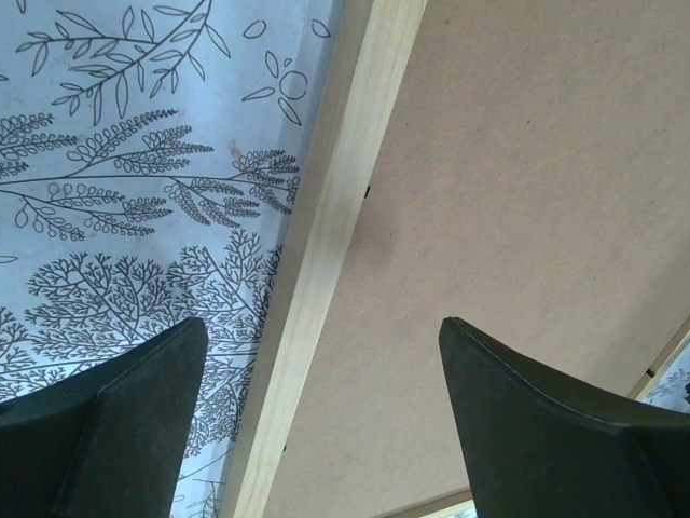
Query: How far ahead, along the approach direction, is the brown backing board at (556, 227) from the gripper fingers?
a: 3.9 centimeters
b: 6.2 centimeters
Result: b: 6.2 centimeters
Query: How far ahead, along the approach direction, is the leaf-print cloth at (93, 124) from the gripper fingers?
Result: 1.7 centimeters.
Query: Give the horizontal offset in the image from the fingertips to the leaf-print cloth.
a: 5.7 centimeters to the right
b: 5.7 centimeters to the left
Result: b: 5.7 centimeters to the left
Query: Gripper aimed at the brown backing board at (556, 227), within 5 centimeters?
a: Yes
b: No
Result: b: No
